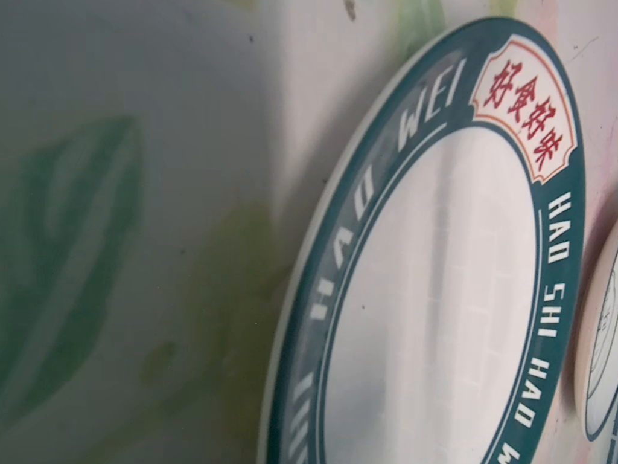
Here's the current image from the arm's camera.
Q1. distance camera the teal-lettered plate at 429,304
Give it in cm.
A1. Around 12.4 centimetres.

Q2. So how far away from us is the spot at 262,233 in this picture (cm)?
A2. Around 8.3 centimetres.

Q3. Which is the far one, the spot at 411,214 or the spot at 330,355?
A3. The spot at 411,214.

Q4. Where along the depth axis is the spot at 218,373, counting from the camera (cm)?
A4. Around 7.9 centimetres.

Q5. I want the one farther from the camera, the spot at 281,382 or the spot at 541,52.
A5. The spot at 541,52.

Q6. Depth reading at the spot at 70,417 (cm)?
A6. Around 6.3 centimetres.

